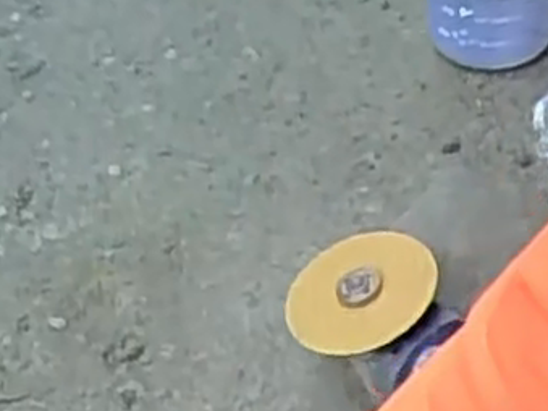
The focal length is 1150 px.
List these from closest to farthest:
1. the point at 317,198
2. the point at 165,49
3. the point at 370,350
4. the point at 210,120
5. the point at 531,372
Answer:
the point at 531,372
the point at 370,350
the point at 317,198
the point at 210,120
the point at 165,49

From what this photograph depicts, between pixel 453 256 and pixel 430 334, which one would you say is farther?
pixel 453 256

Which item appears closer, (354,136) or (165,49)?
(354,136)

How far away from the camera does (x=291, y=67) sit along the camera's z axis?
103.9cm

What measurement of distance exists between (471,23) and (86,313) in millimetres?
392

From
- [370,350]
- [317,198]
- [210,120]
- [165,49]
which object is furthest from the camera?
[165,49]

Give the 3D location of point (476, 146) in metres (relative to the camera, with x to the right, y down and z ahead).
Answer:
(0.162, -0.047, 0.912)

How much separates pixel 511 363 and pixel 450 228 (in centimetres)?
52.3

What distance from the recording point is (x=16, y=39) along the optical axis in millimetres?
1142

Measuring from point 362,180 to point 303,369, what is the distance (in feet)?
0.62

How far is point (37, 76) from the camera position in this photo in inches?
42.94

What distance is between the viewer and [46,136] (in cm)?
103.2

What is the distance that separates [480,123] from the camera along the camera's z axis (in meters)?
0.93

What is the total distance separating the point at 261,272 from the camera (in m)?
0.85

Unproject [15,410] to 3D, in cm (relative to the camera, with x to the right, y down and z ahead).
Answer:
(-17.7, 14.1, 81.9)

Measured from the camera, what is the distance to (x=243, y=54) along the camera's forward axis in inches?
41.41

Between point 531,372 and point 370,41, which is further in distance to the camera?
point 370,41

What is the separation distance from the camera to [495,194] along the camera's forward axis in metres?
0.86

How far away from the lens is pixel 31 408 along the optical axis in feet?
2.68

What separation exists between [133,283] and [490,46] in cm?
36.4

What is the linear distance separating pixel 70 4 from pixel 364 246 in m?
0.56

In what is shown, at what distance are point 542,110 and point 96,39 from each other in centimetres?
44.3

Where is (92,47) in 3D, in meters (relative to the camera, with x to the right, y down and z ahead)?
(-0.173, -0.152, 1.117)
